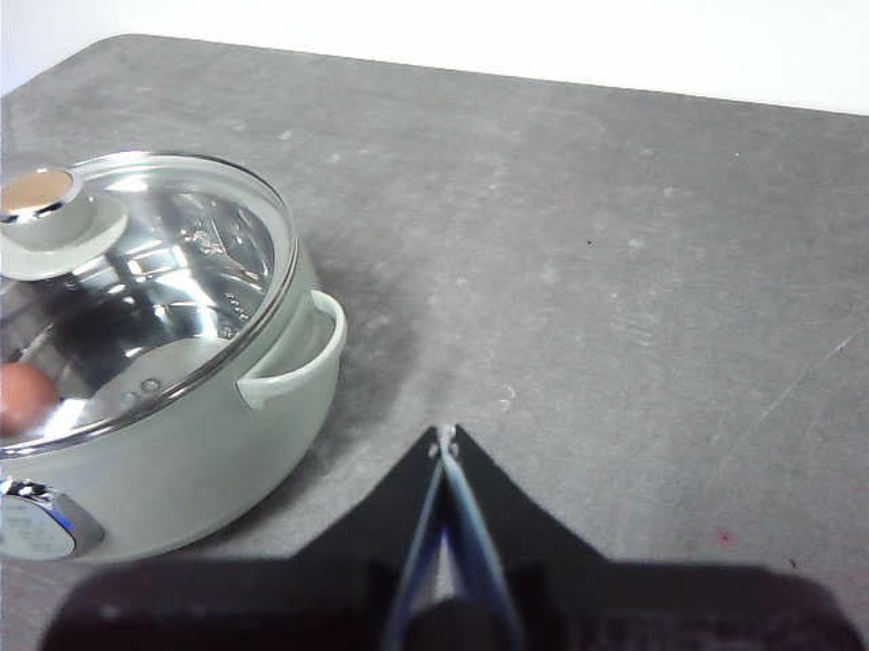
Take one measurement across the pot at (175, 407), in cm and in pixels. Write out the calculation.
True size ~ 25.0 cm
Edge pixels: (173, 153), (173, 549)
Size in pixels = 549 - 153 = 396 px
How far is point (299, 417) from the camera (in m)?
0.36
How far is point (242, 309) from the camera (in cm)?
45.0
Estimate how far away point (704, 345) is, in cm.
45.6
